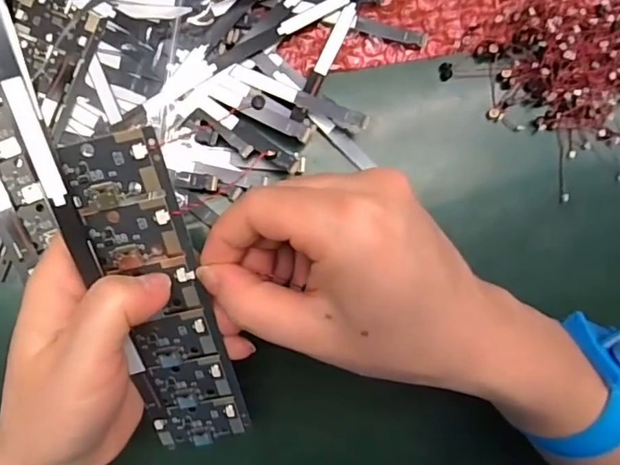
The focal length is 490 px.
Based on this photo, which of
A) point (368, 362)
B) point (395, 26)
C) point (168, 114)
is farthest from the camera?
point (395, 26)

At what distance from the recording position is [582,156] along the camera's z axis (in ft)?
0.863

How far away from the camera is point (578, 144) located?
263 mm

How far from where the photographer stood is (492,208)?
259 millimetres

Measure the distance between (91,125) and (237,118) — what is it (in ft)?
0.227

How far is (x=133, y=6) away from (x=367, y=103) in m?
0.120

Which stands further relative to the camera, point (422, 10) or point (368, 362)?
point (422, 10)

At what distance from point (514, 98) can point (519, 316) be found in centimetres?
13.3

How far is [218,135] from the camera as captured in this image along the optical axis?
226mm

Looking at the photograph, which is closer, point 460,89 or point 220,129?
point 220,129

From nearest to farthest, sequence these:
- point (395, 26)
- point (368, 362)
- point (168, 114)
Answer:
point (368, 362) → point (168, 114) → point (395, 26)

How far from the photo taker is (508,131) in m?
0.260

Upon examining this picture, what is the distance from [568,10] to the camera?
0.848ft

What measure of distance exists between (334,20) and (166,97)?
88mm

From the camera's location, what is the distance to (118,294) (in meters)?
0.145

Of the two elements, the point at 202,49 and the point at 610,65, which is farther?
the point at 610,65

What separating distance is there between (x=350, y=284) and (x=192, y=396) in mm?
96

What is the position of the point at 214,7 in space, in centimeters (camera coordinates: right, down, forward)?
(-4.5, -10.4, 23.0)

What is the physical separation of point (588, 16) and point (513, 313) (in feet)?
0.563

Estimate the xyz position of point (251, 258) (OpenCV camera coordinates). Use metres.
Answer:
(-0.021, 0.009, 0.167)

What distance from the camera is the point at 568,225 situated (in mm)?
262

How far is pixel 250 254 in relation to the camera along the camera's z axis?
0.167m

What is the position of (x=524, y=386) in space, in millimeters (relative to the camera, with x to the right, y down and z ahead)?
(68, 50, 165)
